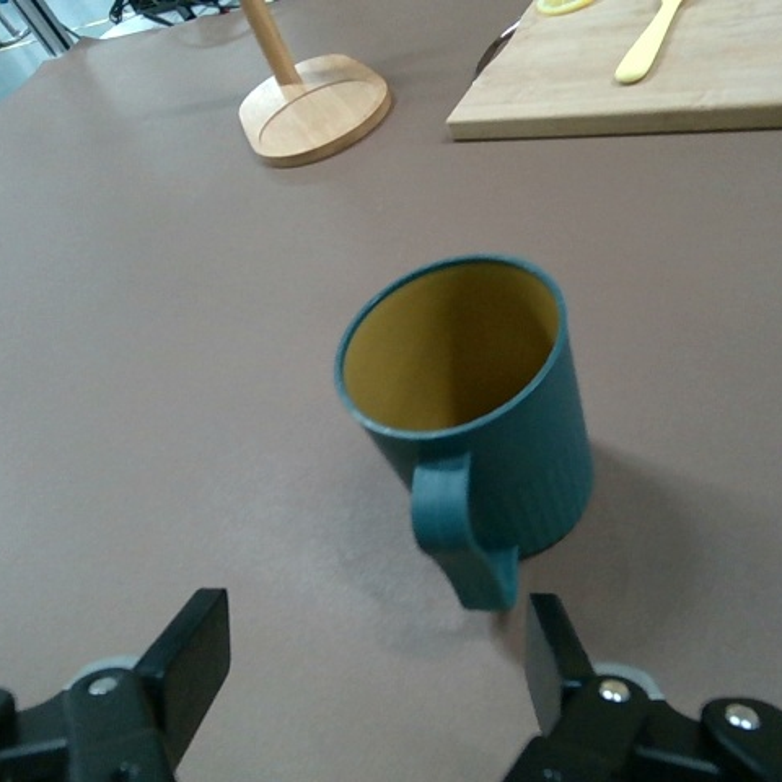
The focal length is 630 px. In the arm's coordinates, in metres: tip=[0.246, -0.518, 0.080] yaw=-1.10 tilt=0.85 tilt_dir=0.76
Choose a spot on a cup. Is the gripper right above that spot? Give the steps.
Cup: pixel (453, 365)
Where the gripper would land: (468, 722)
Gap right in the image ≈ 0.015 m (as if seen from straight overhead; perspective puts the point's pixel left of the landing spot)
Gap up in the image ≈ 0.130 m
Image right, in the arm's axes = (cos(yaw), sin(yaw)) = (cos(-1.10), sin(-1.10)) = (0.454, -0.891)
Image up, in the arm's axes = (-sin(yaw), cos(yaw)) = (0.891, 0.454)
Move = gap right · image right + gap up · image up = 0.015 · (0.454, -0.891) + 0.130 · (0.891, 0.454) = (0.123, 0.046) m
New position = tip + move = (0.246, -0.518) + (0.123, 0.046) = (0.369, -0.472) m
Distance to move = √(0.123² + 0.046²) = 0.131 m
Lined up (within 0.02 m)? 0.131 ≥ 0.02, so no
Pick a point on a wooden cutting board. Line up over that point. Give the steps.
Wooden cutting board: pixel (743, 64)
Where the gripper would land: (468, 722)
Gap right in the image ≈ 0.211 m
Gap up in the image ≈ 0.358 m
Image right, in the arm's axes = (cos(yaw), sin(yaw)) = (cos(-1.10), sin(-1.10)) = (0.454, -0.891)
Image up, in the arm's axes = (-sin(yaw), cos(yaw)) = (0.891, 0.454)
Move = gap right · image right + gap up · image up = 0.211 · (0.454, -0.891) + 0.358 · (0.891, 0.454) = (0.415, -0.025) m
New position = tip + move = (0.246, -0.518) + (0.415, -0.025) = (0.661, -0.543) m
Distance to move = √(0.415² + (-0.025)²) = 0.416 m
Lined up before the move (within 0.02 m)? 0.416 ≥ 0.02, so no
